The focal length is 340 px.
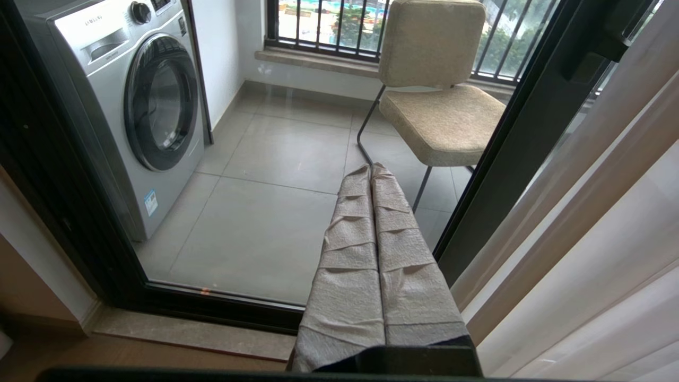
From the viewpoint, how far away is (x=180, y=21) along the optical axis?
124.1 centimetres

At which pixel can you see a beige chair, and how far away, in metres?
(441, 116), 1.534 metres

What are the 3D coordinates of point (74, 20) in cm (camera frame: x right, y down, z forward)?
(-65.8, -43.4, 83.2)

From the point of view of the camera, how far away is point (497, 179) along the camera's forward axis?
627 millimetres

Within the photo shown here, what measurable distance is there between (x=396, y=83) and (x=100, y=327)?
4.924ft

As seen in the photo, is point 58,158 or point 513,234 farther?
point 58,158

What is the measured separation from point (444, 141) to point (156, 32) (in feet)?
3.572

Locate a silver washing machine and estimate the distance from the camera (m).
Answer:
(132,96), 1.022 m

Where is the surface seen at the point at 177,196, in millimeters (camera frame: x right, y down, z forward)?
(-703, -3, 1464)

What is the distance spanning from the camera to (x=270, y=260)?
4.459 ft

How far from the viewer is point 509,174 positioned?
24.27 inches

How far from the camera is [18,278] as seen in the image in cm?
86.2

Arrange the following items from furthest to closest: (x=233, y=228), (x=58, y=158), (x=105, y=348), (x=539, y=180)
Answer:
1. (x=233, y=228)
2. (x=105, y=348)
3. (x=58, y=158)
4. (x=539, y=180)

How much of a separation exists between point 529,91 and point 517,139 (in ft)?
0.269

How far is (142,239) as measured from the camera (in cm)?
128.8

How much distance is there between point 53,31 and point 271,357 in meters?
1.038

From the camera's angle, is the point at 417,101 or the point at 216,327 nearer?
the point at 216,327

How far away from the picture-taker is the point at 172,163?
1.311 meters

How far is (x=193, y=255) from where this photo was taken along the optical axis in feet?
4.374
